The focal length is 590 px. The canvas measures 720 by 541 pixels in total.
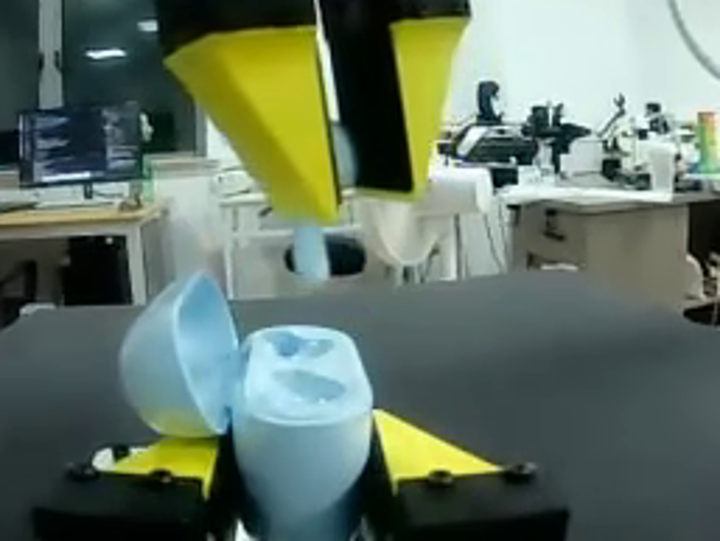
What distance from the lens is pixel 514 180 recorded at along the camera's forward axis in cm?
190.5

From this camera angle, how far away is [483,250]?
252.2 centimetres

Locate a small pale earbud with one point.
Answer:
(306, 245)

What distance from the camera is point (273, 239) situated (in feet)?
7.974

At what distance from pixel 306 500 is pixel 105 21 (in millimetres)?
3111

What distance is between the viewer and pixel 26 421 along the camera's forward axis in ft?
1.166

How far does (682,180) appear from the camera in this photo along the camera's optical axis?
1.621 m

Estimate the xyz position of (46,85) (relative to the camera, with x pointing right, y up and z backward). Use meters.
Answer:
(-1.616, 0.929, -2.628)

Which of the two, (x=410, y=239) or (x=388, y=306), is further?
(x=410, y=239)

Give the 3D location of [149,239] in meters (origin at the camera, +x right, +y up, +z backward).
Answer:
(-0.817, 0.110, -2.200)

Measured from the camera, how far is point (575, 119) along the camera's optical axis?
9.295ft

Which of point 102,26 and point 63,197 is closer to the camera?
point 63,197

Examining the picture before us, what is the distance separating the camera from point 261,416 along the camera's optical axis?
10.1 cm

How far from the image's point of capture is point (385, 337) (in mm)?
532

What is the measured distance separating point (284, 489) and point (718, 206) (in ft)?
6.889

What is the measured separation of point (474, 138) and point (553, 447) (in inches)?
64.36

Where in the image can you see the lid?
(183, 354)

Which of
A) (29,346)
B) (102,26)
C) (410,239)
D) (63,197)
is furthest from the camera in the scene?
(102,26)

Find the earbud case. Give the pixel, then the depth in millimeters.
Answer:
[298,419], 100 millimeters

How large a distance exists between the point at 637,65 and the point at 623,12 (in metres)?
0.302
